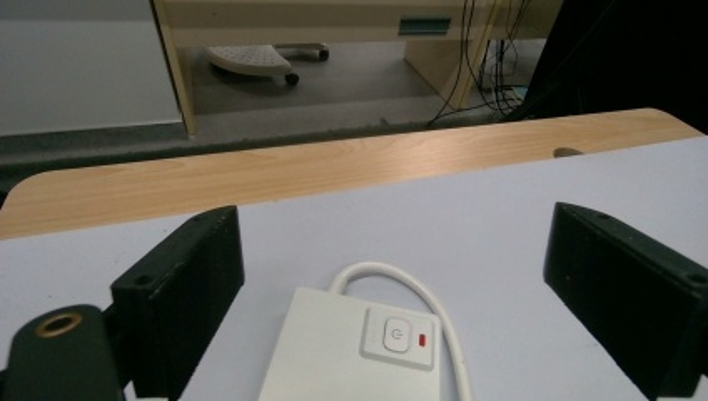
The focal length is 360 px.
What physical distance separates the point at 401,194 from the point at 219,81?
5.123 ft

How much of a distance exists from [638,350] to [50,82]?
1.46m

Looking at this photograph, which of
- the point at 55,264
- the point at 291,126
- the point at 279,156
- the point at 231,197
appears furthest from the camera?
the point at 291,126

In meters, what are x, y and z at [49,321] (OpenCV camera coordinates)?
(-0.050, 0.020, 0.059)

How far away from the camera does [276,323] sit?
0.22 metres

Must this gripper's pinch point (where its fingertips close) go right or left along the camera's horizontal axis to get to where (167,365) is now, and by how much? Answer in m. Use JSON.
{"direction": "left", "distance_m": 0.044}

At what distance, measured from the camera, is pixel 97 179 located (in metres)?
0.31

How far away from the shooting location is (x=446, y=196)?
0.32 meters

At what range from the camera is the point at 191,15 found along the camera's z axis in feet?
3.60

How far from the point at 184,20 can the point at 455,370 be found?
1248mm

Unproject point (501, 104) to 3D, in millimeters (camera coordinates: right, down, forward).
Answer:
(698, -457, 1712)

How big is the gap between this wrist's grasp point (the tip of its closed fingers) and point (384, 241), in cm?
16.2

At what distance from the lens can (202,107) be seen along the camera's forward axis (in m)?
1.46

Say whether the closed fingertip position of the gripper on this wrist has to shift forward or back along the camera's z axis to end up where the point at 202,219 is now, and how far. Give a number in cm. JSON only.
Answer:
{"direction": "back", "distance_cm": 2.4}

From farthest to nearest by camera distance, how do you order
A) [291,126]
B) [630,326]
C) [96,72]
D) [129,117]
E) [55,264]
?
[291,126]
[129,117]
[96,72]
[55,264]
[630,326]

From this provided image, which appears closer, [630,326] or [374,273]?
[630,326]

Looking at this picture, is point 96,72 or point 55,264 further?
point 96,72

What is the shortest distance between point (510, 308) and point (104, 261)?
0.887 feet

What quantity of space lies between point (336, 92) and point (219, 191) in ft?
4.68

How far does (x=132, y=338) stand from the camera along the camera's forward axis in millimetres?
62

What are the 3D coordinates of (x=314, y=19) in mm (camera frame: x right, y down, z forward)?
(-134, -615, 1222)

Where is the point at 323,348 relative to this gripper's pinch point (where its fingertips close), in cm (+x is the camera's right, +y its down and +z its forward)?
(-2.6, 6.8, 7.2)

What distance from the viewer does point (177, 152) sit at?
1.25 m

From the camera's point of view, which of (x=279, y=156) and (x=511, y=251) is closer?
(x=511, y=251)

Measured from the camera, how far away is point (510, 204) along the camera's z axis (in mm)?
317

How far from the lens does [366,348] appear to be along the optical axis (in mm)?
185

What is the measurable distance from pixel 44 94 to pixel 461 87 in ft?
4.94
